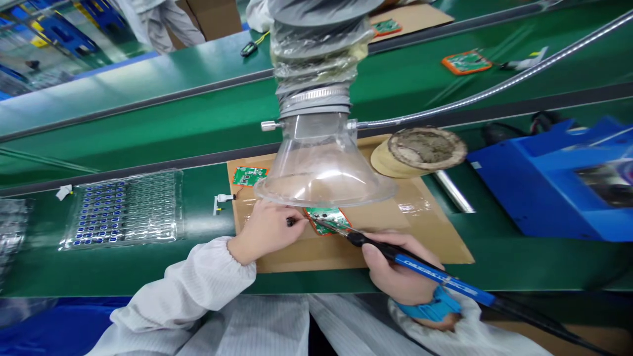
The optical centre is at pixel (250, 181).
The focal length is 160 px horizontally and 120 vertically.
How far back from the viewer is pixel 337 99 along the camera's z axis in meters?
0.16

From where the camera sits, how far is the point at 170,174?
15.74 inches

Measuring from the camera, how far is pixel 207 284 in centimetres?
21.4

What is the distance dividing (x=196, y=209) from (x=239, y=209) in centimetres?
11.0

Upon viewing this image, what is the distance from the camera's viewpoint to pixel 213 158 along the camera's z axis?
1.342 feet

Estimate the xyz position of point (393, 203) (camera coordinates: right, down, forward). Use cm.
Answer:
(26.2, 5.4, 28.8)

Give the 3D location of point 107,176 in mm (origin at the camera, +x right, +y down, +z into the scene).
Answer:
(-439, -19, 479)

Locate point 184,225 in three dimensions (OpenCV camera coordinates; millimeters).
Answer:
(-153, 137, 363)

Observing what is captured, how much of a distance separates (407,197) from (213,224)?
38.4 centimetres

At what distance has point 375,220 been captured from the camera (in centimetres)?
28.3

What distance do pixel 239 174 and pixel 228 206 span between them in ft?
0.32

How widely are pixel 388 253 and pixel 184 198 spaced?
15.53 inches

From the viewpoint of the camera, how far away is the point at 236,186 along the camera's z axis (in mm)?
350

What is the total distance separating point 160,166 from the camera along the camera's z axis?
1.407 ft

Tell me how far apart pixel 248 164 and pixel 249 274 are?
266 millimetres

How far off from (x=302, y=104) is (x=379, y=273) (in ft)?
0.92

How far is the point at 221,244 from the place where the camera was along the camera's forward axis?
0.26 meters

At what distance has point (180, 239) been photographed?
35.1 centimetres
